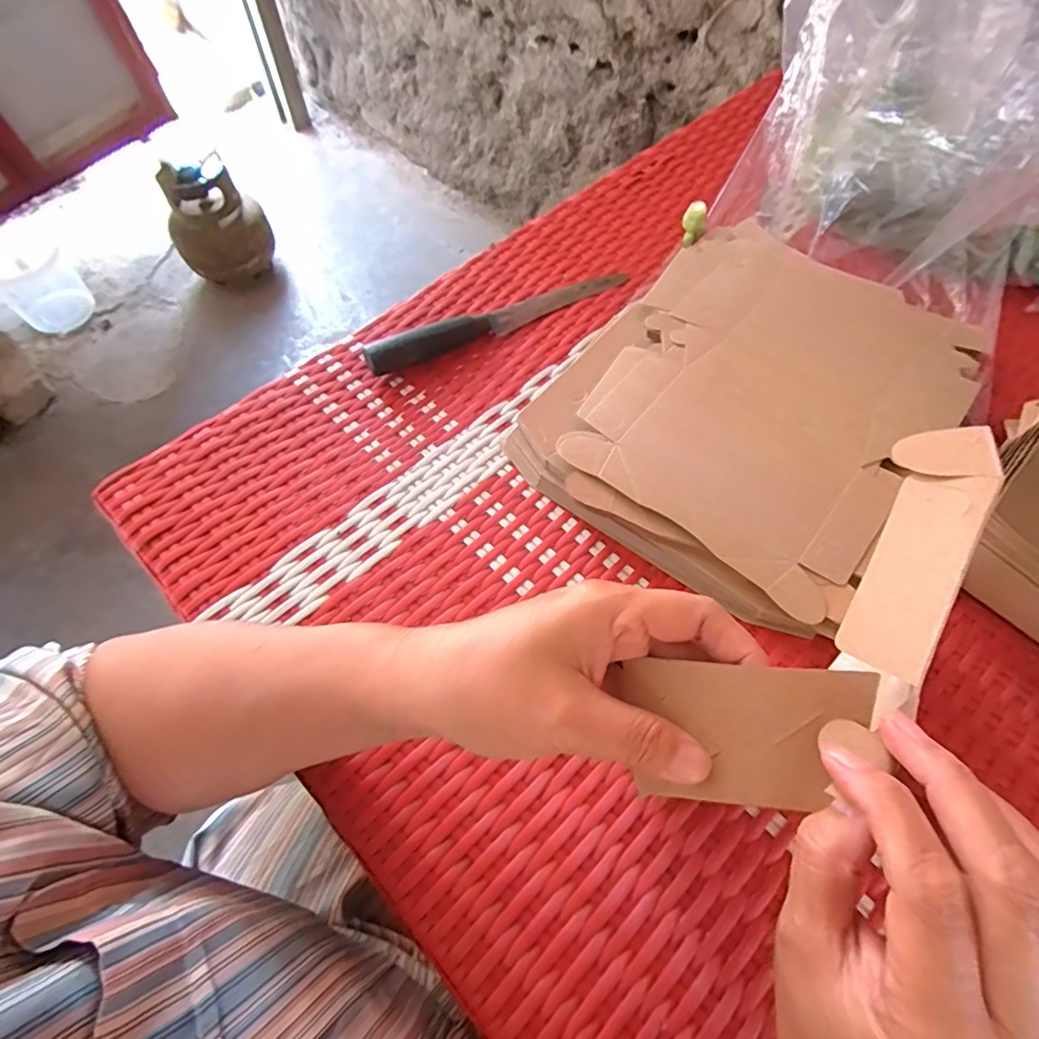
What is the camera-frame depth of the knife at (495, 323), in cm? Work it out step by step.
Edges: (366, 364), (627, 276)
Actual size across the view ≈ 23.6 cm
Size in the image = √((627 - 366)² + (364 - 276)²) = 275 px
Focal length ≈ 550 px
Depth = focal length × actual size / size in the image = 550 × 23.6 / 275 = 47.2 cm
